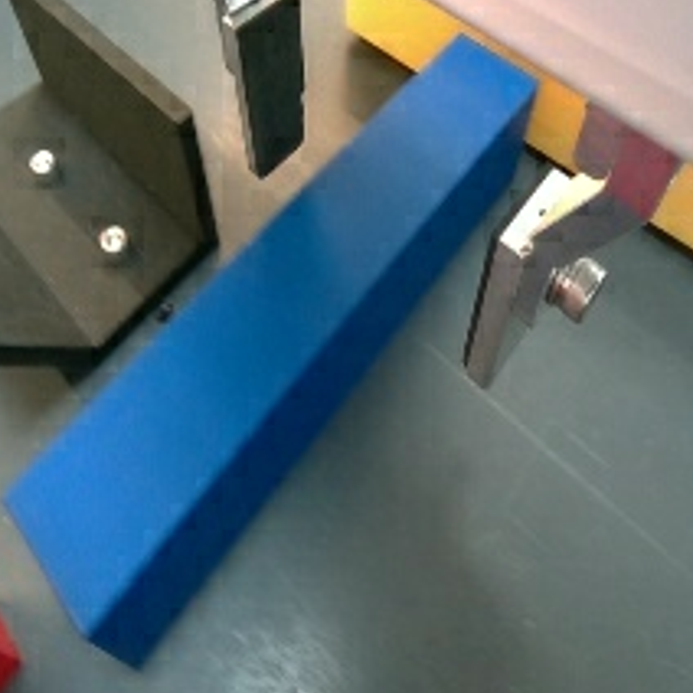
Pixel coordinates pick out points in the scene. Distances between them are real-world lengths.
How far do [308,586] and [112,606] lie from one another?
5.6 centimetres

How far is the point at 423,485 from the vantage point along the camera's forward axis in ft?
0.535

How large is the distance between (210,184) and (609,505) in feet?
0.584

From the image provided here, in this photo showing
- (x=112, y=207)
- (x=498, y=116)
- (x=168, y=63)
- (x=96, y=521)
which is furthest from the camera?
(x=168, y=63)

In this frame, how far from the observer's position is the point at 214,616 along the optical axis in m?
0.146

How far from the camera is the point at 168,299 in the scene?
0.194m

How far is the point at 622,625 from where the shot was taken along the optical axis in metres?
0.145

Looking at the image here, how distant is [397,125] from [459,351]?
0.064 meters

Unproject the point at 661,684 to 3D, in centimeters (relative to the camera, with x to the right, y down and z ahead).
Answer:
(8.7, 7.0, 13.9)

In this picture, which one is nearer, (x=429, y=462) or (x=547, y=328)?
(x=429, y=462)

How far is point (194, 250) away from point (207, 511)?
0.091 m

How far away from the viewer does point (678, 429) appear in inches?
6.75

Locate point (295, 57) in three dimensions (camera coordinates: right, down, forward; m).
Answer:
(-0.017, -0.072, 0.169)

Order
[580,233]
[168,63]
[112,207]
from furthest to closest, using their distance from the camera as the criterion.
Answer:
[168,63], [112,207], [580,233]

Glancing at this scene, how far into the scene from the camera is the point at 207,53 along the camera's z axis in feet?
0.851

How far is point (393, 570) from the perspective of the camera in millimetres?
152

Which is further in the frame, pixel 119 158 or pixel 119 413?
pixel 119 158

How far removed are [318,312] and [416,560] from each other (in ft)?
0.208

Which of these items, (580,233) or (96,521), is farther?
(96,521)

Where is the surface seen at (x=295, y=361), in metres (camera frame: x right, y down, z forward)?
(-0.014, 0.003, 0.140)

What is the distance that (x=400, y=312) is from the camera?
0.594 ft

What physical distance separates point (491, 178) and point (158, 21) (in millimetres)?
193

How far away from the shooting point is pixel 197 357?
141 millimetres
